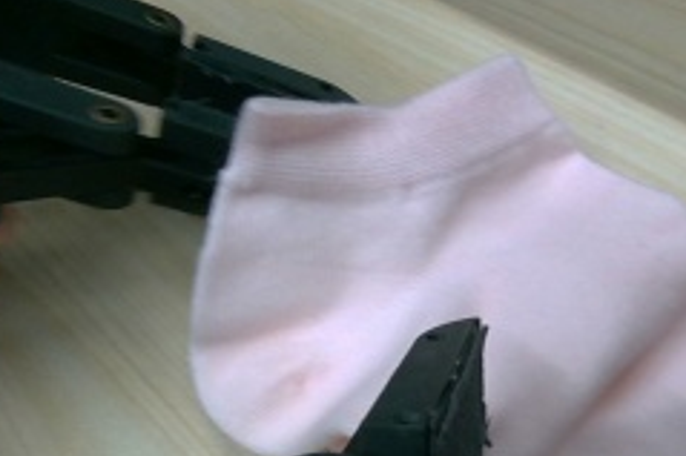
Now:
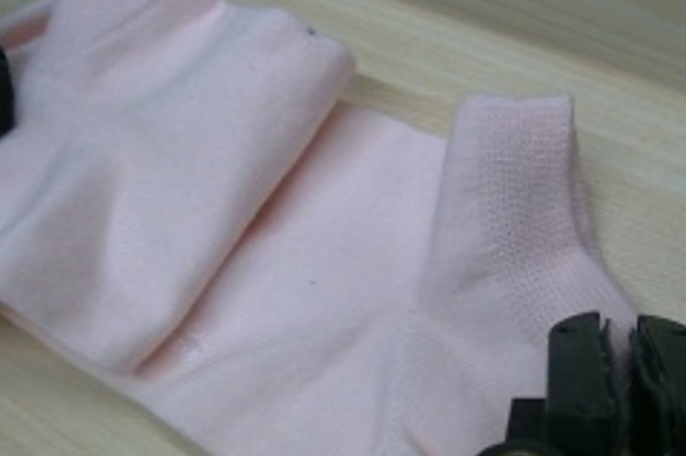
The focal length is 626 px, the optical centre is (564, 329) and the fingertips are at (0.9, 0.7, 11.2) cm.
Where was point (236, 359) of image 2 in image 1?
out of view
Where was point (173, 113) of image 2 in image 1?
[550, 268]
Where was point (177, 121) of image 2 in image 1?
[553, 278]
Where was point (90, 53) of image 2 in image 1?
[456, 181]
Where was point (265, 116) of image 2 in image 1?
[645, 293]
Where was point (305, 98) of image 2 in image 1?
[683, 282]
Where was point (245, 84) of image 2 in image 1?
[632, 259]
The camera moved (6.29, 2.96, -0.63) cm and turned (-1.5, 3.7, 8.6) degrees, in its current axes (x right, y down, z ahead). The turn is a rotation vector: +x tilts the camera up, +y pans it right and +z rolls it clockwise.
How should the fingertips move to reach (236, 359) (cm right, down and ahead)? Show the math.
Match in image 1: out of view, so can't triangulate
Depth by eye ~ 10.7 cm
Right of the camera = (x - centre x) * depth / focal length = (236 - 564) * 10.7 / 626 = -5.6 cm
Down from the camera = (y - centre y) * depth / focal length = (359 - 329) * 10.7 / 626 = 0.5 cm
Offset = (right, down, depth) - fingertips = (-5.6, 0.5, 10.7) - (0.9, 0.7, 11.2) = (-6.5, -0.2, -0.5) cm
Between the fingers? no
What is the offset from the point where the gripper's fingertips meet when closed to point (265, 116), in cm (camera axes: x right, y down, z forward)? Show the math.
Match in image 1: (645, 293)
Lens distortion: small
Without the rotation = (645, 293) rotated by (1.5, -3.7, -8.6) degrees = (597, 268)
Parallax in x = 597 - 265 = 332 px
Pixels from centre = 597 - 564 = 33 px
Depth = (focal length * move right - pixels from centre * move ahead) / parallax = (626 * 6.29 - 33 * (-0.63)) / 332 = (3937.54 - (-20.79)) / 332 = 3958.33 / 332 = 11.9 cm
Right of the camera = (x - centre x) * depth / focal length = (265 - 564) * 11.9 / 626 = -5.7 cm
Down from the camera = (y - centre y) * depth / focal length = (116 - 329) * 11.9 / 626 = -4.0 cm
Offset = (right, down, depth) - fingertips = (-5.7, -4.0, 11.9) - (0.9, 0.7, 11.2) = (-6.6, -4.7, 0.7) cm
Between the fingers? no
